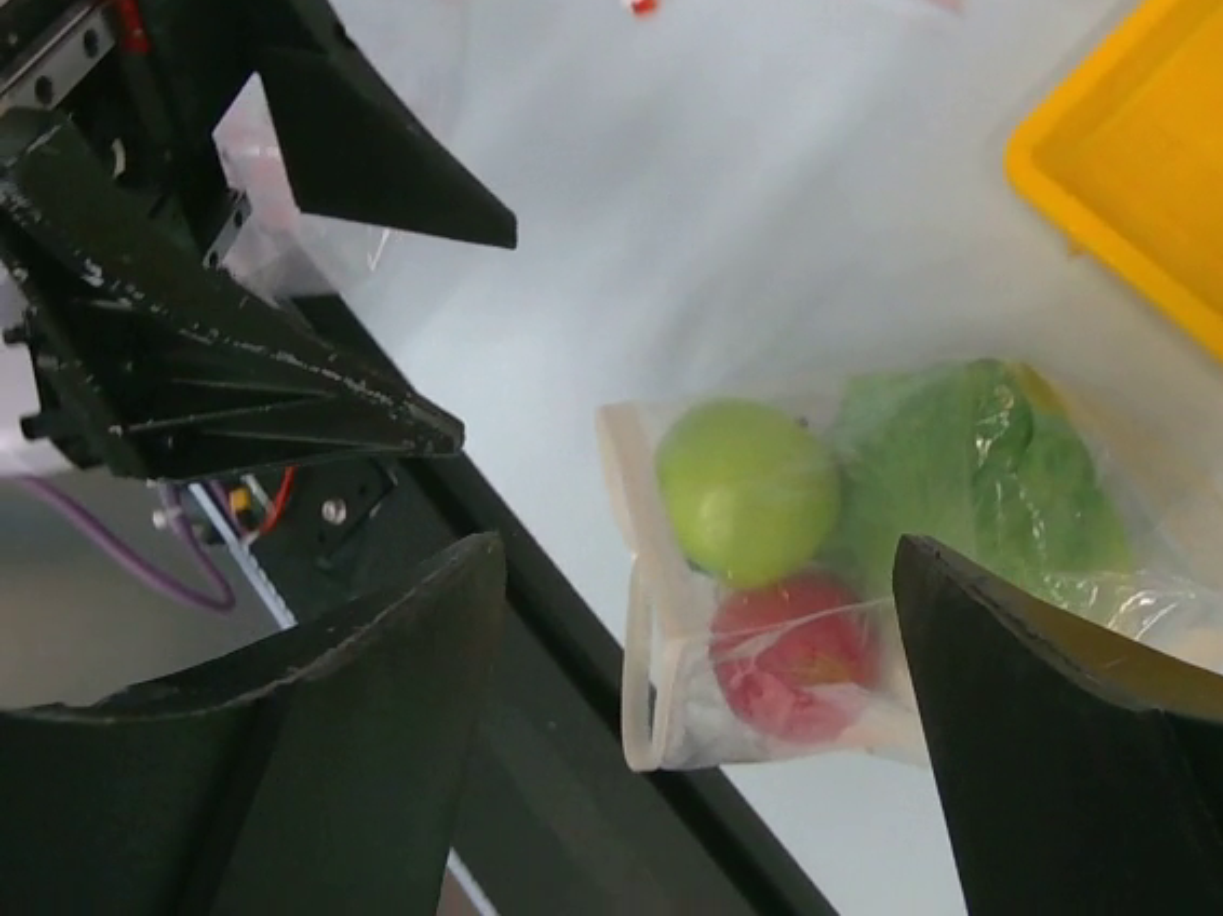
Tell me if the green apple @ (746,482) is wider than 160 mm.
No
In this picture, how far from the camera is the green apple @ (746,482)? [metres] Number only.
0.346
